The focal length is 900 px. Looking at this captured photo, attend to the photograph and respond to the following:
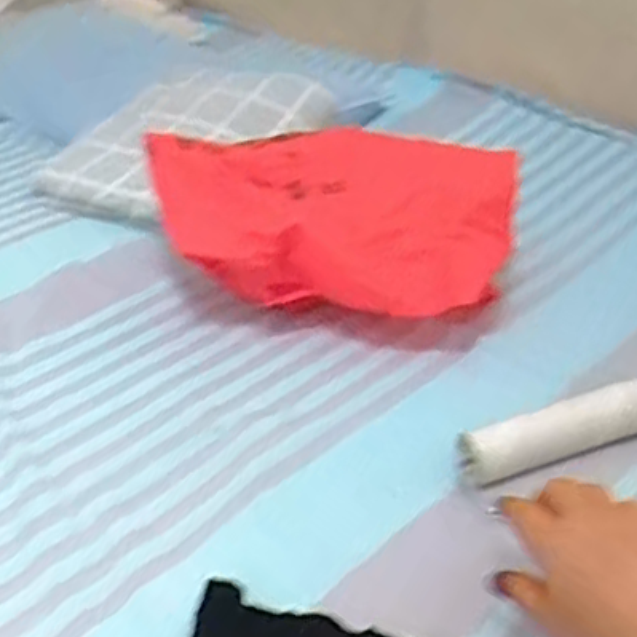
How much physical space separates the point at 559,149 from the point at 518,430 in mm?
687

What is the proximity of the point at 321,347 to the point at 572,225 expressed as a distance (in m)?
0.621

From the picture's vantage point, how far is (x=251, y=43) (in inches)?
52.97

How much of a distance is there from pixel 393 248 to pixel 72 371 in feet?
1.032

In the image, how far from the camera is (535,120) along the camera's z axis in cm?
128.7

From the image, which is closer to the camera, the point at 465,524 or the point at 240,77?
the point at 465,524

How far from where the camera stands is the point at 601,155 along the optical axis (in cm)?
122.5

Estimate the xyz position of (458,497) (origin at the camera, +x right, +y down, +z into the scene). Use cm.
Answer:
(10.7, 13.6, 68.8)

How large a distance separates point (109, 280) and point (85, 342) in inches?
5.48

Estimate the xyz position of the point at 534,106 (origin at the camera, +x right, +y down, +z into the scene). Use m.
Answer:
(0.307, -0.303, 1.295)

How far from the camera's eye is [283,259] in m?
0.841

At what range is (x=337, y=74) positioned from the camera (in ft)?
4.451

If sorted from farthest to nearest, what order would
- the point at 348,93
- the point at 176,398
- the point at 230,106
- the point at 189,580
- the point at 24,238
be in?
the point at 348,93
the point at 230,106
the point at 24,238
the point at 176,398
the point at 189,580

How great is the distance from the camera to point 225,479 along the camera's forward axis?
26.74 inches

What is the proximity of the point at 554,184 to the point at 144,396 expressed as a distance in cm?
76.2

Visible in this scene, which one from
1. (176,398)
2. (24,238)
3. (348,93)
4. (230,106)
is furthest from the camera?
(348,93)

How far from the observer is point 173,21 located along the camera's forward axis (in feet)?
5.749

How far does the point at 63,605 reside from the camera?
0.614 meters

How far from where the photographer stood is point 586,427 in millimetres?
699

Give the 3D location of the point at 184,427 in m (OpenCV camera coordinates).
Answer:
(-0.109, 0.088, 0.730)

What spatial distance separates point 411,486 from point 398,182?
0.983 feet

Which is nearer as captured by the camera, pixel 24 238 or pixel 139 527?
pixel 139 527

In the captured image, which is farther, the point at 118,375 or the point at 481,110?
the point at 481,110
